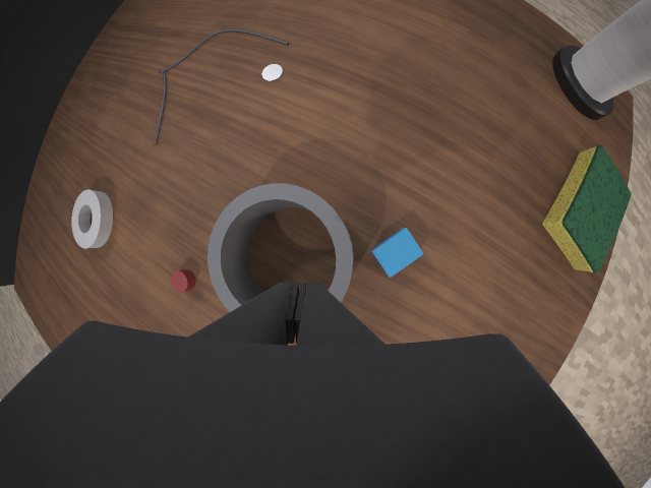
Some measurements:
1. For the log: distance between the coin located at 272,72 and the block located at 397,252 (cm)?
19.0 centimeters
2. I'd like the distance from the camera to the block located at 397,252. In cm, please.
19.0 centimeters
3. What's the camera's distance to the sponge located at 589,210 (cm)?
15.3 centimeters
